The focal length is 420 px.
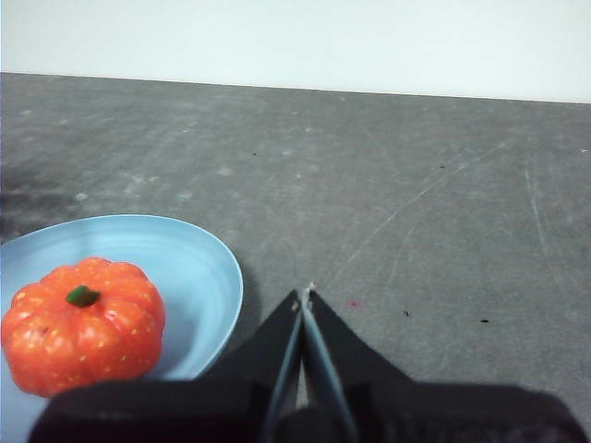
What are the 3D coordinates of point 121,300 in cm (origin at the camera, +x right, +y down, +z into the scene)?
(-9.6, 4.3, 22.2)

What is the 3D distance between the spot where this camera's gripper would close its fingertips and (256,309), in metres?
0.169

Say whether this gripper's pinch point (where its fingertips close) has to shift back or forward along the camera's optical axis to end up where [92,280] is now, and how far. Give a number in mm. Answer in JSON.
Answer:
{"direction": "forward", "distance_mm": 99}

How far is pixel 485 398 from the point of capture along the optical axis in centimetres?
5.5

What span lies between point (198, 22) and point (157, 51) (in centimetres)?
9.6

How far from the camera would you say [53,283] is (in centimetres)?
22.9

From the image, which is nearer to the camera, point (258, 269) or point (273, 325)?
point (273, 325)

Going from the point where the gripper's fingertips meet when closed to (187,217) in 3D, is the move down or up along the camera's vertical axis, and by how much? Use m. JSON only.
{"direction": "up", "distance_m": 0.029}

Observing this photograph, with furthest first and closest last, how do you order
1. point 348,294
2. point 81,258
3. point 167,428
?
point 81,258, point 348,294, point 167,428

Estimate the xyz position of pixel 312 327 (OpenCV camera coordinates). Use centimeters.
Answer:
(0.2, 2.6, 10.3)

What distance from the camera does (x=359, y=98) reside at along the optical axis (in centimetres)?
70.9

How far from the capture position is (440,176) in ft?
1.533

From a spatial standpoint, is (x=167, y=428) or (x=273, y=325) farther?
(x=273, y=325)

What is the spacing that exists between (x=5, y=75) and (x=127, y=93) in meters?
0.296

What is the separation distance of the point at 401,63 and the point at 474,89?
0.438 feet

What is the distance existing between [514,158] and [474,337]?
1.036ft

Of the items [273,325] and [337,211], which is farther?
[337,211]

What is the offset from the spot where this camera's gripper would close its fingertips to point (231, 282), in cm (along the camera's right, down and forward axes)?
(-5.0, 1.8, 15.8)

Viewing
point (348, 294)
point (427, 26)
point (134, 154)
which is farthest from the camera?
point (427, 26)

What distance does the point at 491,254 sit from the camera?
350mm

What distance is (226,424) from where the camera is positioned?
0.052 metres

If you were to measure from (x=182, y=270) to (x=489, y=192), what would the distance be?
319 millimetres

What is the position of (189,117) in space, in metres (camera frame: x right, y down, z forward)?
(-0.166, -0.151, 0.614)

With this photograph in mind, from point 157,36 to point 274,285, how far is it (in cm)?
61.0

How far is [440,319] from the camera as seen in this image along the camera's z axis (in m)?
0.288

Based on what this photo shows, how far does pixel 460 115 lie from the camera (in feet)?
2.091

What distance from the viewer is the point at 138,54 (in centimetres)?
76.0
